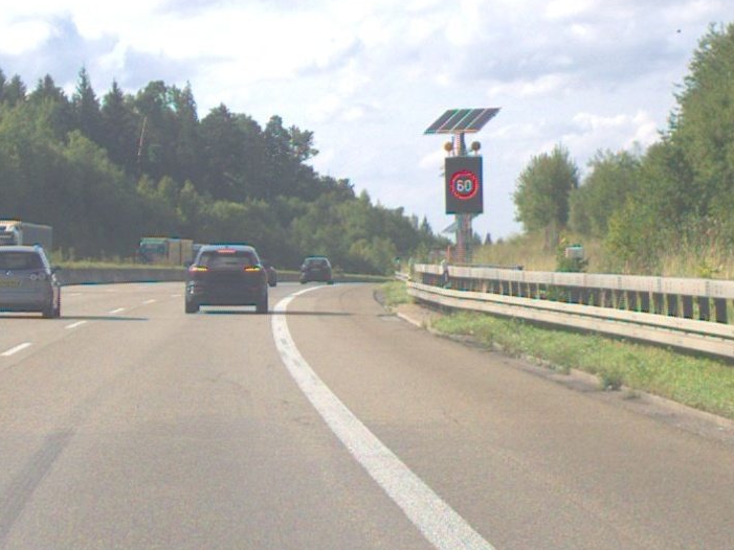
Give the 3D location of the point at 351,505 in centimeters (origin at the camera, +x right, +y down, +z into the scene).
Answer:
(-10, 134, 2101)

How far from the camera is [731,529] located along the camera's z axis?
63.8 ft

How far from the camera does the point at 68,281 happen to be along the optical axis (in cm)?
7439

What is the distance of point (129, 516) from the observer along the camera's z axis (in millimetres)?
19797

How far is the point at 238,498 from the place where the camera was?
70.3ft

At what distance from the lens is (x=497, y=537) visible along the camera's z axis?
18607 millimetres

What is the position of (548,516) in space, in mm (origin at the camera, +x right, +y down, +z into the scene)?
(1012, 1341, 20144)

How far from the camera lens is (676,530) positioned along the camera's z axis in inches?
764

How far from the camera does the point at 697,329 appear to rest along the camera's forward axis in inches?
1592

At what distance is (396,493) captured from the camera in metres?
22.0

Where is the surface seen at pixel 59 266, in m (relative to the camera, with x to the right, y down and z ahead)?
(-6.37, -0.18, 74.24)

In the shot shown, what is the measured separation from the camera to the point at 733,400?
3294 centimetres
